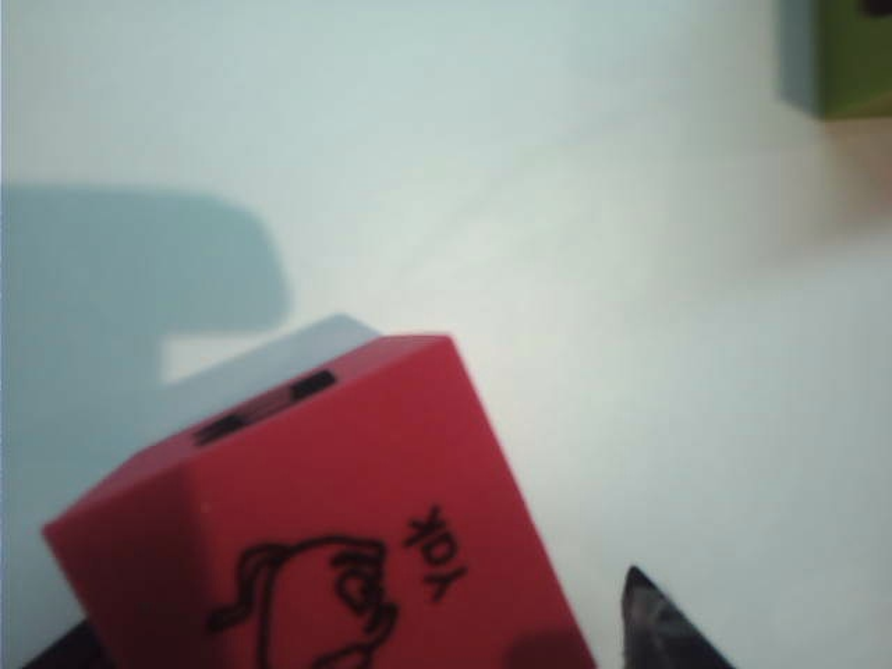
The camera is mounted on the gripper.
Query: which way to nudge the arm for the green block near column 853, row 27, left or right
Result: Right.
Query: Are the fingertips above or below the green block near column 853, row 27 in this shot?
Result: Below.
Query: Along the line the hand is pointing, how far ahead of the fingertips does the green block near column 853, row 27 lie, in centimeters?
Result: 8.4 cm.
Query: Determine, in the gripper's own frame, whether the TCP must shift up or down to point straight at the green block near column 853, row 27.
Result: Up.
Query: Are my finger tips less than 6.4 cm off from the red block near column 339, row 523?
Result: Yes.
